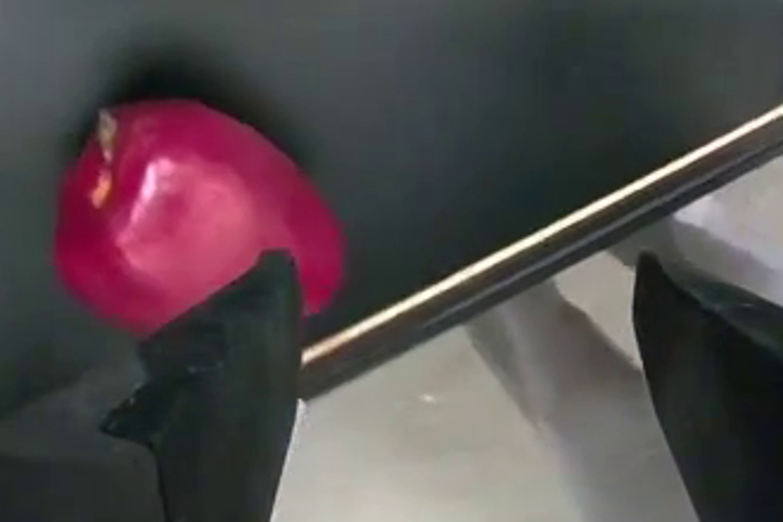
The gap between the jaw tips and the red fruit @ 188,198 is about 11.7 cm.
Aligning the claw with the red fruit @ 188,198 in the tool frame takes 6.8 cm to the left and 2.7 cm down.
